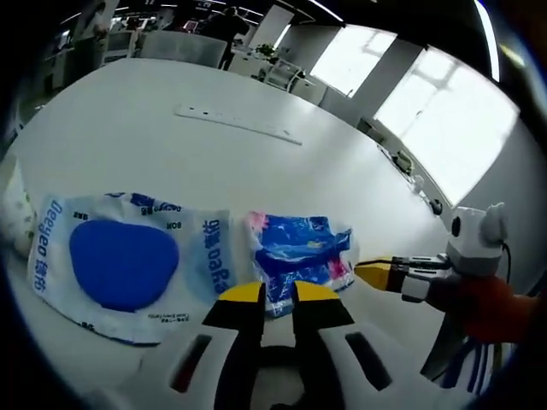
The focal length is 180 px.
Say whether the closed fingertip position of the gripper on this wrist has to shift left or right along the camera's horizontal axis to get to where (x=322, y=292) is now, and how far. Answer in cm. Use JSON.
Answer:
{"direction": "right", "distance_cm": 2.8}

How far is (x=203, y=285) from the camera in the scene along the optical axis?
11.8cm

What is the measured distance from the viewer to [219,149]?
0.250m

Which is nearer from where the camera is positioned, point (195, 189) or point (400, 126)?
point (195, 189)

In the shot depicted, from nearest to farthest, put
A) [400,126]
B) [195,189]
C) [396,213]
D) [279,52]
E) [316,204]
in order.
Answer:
[195,189] < [316,204] < [396,213] < [400,126] < [279,52]

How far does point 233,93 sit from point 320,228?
18.36 inches

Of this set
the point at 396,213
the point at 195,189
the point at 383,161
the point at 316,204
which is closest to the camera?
the point at 195,189

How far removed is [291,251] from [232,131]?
0.788ft

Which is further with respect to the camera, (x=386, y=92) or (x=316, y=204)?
(x=386, y=92)

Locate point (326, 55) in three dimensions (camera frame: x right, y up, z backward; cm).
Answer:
(110.1, 347.2, -305.7)

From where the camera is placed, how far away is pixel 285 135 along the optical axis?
1.308 ft

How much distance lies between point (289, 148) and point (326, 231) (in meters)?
0.204

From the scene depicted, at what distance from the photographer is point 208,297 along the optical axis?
0.370ft

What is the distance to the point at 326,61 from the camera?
3082mm

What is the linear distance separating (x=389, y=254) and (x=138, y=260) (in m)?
0.375

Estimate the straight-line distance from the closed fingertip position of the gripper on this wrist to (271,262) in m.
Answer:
0.035

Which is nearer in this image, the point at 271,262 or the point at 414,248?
the point at 271,262

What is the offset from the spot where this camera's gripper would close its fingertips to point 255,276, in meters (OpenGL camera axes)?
(-0.019, -0.016, -0.029)

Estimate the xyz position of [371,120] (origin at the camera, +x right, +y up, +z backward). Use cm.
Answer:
(141.1, 127.6, -229.0)

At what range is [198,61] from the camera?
0.615 metres

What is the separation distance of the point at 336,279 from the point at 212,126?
1.000ft

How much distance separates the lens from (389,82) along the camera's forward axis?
1931 millimetres

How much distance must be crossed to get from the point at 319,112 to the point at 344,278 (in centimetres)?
85.8

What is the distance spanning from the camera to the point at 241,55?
2031 mm

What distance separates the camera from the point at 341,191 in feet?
1.132

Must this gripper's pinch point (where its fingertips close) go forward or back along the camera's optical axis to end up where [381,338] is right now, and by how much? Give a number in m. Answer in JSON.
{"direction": "back", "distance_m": 0.078}

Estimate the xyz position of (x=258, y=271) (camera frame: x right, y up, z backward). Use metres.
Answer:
(-0.018, -0.061, -0.153)
